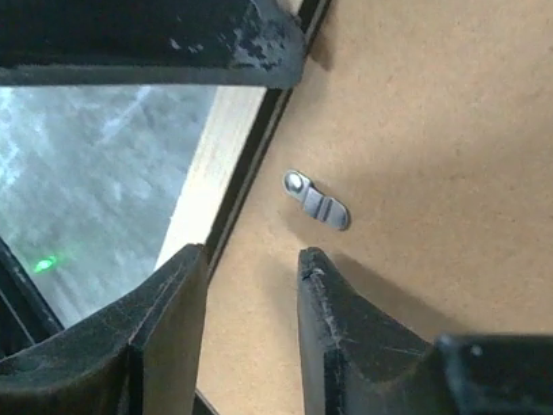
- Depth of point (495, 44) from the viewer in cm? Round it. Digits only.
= 12
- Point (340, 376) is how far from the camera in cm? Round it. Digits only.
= 7
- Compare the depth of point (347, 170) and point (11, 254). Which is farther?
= point (11, 254)
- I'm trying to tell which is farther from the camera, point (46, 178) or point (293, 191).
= point (46, 178)
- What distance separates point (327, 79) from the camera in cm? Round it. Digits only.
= 14
